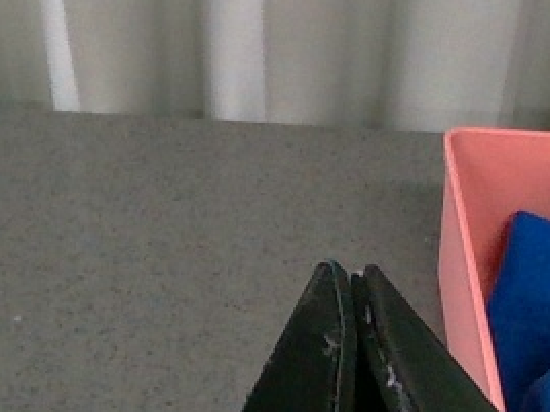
### Camera-to-spot at (491,253) range, in centimetres?
54.4 centimeters

### Camera-to-spot at (171,347) range, in centimetres?
49.2 centimeters

### Camera-to-spot at (273,320) range, in centimetres?
50.9 centimeters

### Camera-to-spot at (169,187) range, in centimetres?
61.2 centimeters

### Camera-to-spot at (175,390) range, in centimetres?
46.7 centimeters

### Camera-to-spot at (257,220) range, in centimetres?
58.6 centimeters

### If I'm looking through this camera, how far away is the spot at (534,304), in centimetres?
50.0 centimeters

